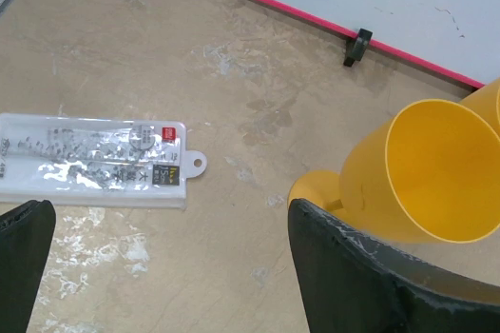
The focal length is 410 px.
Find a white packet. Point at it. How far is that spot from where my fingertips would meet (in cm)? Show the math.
Where the fingertips would meet: pixel (169, 209), depth ≈ 14.8 cm
White packet: pixel (85, 162), depth ≈ 37.0 cm
Forward = object depth − fingertip depth = 37.0 − 14.8 = 22.2 cm
Right of the fingertips ≈ -8.8 cm
Down from the fingertips ≈ -0.5 cm
Total distance = √(forward² + right² + down²) = √(22.2² + (-8.8)² + (-0.5)²) = 23.9 cm
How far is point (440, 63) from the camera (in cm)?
41.7
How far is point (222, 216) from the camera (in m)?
0.375
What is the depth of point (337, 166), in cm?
40.4
